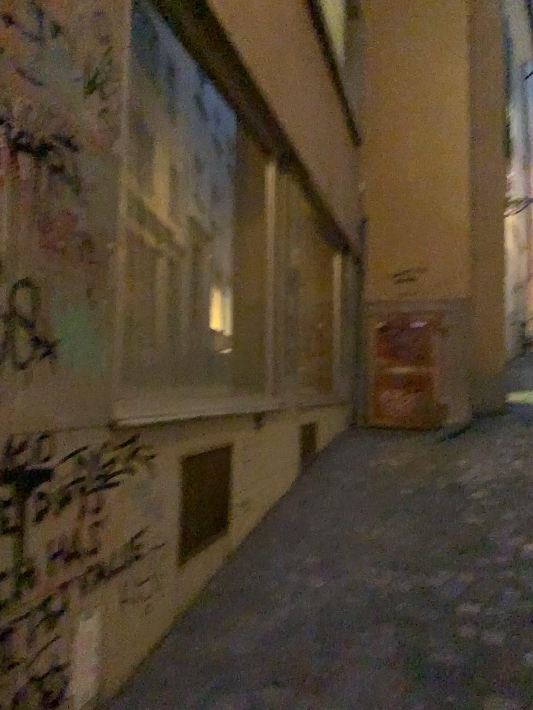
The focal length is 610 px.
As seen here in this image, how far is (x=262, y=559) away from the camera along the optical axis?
2934 mm

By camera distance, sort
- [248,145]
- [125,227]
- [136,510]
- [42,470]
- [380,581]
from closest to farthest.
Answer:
[42,470], [136,510], [125,227], [380,581], [248,145]

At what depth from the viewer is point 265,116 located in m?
3.53

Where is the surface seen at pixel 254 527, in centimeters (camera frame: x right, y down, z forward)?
(-7, 95, 337)

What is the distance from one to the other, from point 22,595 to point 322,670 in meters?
1.04

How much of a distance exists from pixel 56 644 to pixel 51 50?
152cm

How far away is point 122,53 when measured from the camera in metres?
1.81

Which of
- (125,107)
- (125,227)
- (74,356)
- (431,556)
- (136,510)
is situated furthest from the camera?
(431,556)

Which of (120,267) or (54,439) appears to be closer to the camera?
(54,439)

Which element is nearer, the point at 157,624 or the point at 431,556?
the point at 157,624

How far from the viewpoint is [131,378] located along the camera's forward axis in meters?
2.20

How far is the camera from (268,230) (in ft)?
13.0

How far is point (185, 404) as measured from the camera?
2344 mm

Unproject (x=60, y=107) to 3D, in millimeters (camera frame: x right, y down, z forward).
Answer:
(-535, -640, 1572)

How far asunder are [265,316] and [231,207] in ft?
2.39

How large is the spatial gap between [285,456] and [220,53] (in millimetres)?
2276

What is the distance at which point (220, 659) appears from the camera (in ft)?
6.70

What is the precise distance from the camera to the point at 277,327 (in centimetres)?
404

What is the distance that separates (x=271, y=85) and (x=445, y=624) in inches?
107

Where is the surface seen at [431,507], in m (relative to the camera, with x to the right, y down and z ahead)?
(0.96, 0.89, 3.54)

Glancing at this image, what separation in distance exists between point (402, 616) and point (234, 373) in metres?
1.65

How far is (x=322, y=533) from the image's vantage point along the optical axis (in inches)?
127

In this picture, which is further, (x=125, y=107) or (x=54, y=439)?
(x=125, y=107)
